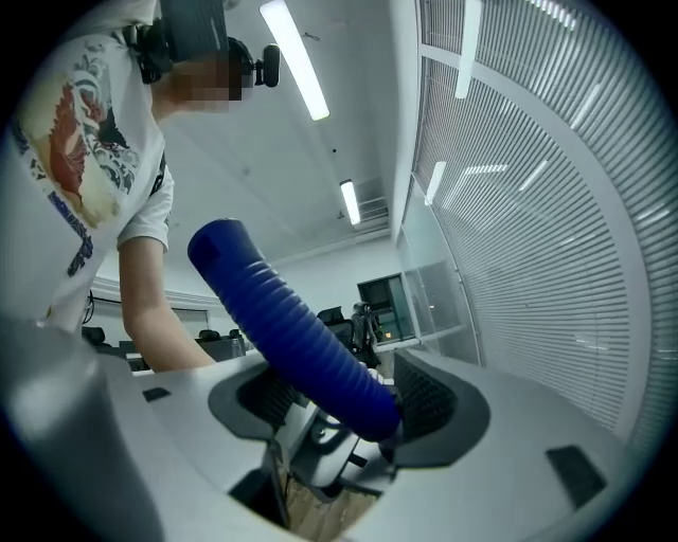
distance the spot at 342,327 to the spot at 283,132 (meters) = 2.91
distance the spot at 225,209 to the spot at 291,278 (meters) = 2.62
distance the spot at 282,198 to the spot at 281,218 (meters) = 0.65
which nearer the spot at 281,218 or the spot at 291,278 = spot at 281,218
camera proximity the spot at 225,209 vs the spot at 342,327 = spot at 342,327
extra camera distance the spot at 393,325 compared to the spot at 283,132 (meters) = 2.13
